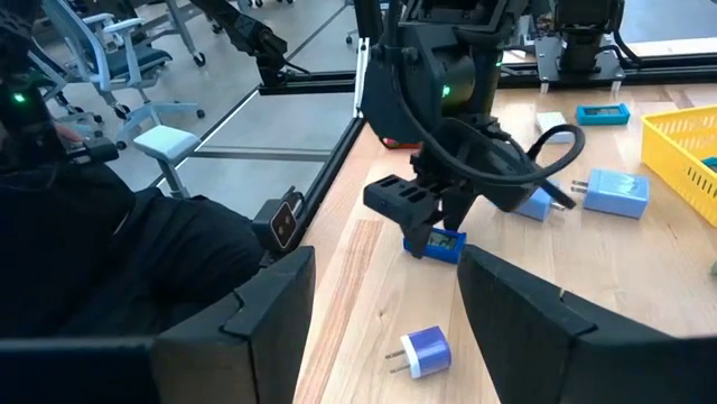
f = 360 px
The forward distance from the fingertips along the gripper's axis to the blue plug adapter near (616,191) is 26.9 centimeters.
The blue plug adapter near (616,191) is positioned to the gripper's right.
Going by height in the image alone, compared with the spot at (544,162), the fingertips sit lower.
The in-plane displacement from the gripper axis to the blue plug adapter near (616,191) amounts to 26.6 centimeters right and 7.1 centimeters down.
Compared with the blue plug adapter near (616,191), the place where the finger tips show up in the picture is lower.
